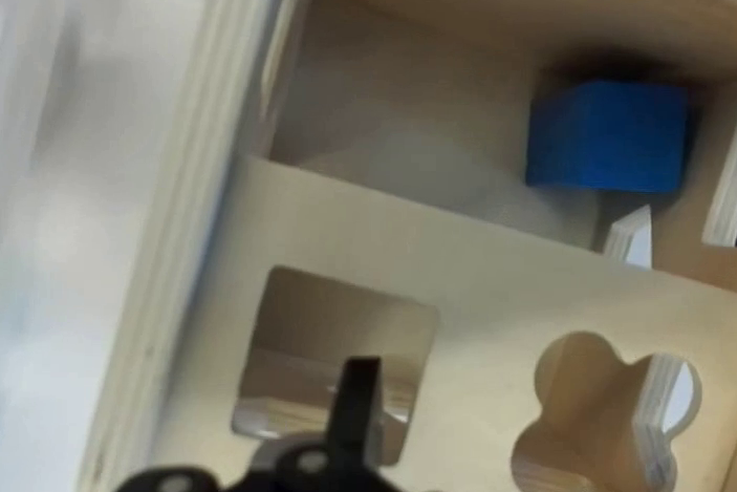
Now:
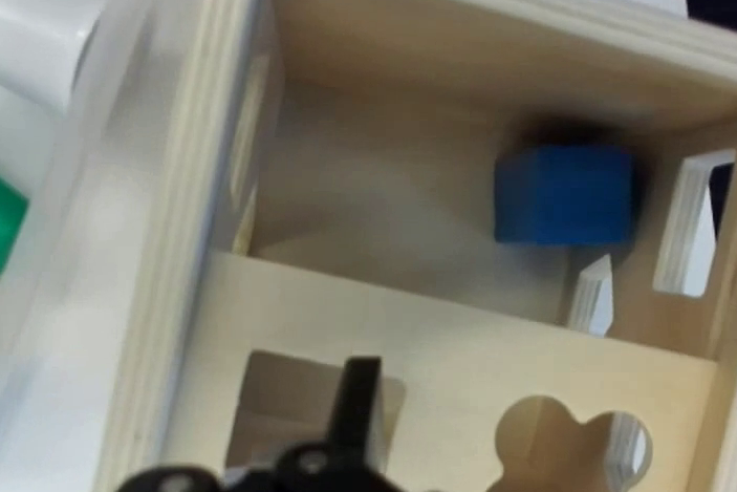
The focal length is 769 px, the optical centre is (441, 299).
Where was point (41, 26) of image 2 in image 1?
out of view
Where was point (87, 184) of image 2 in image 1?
[28, 208]
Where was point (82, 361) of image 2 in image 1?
[46, 394]
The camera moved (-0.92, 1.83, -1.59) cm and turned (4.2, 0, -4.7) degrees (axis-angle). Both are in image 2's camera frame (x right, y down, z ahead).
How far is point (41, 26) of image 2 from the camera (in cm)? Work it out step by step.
Match in image 1: out of view, so can't triangulate
Depth: about 22.8 cm
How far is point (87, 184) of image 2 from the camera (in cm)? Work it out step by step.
Match in image 1: (28, 208)
Lens distortion: small
Corrected for the turn = (28, 208) rotated by (-4.2, 0, 4.7) degrees = (38, 232)
Parallax in x = 38 - 87 = -49 px
Pixels from centre = 38 - 441 = -403 px
Depth = (focal length * move right - pixels from centre * move ahead) / parallax = (769 * (-0.92) - (-403) * (-1.59)) / (-49) = (-707.48 - 640.77) / (-49) = -1348.25 / (-49) = 27.5 cm
